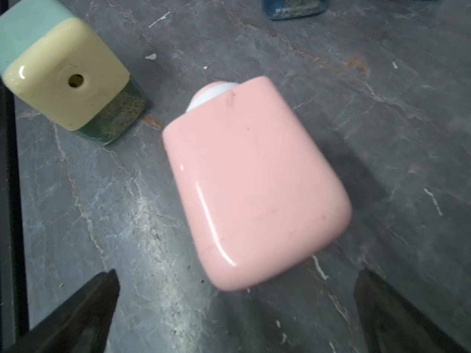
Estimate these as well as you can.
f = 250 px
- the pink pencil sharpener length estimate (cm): 7.3
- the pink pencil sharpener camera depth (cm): 8.1
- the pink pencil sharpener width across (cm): 5.0
